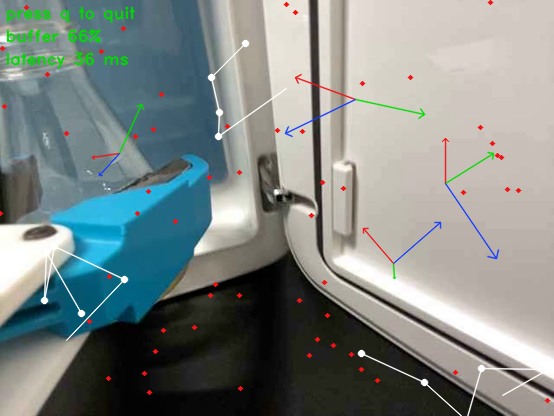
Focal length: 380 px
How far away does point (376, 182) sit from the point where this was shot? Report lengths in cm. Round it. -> Approximately 16 cm
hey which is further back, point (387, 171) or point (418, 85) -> Point (387, 171)
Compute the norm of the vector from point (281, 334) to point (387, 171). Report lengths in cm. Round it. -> Approximately 10 cm
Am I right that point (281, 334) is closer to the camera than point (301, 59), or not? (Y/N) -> N
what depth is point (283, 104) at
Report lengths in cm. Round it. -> Approximately 17 cm
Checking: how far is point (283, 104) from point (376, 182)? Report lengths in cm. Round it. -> Approximately 6 cm
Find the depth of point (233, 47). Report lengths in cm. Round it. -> Approximately 17 cm
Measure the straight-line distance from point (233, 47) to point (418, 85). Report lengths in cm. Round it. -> Approximately 9 cm
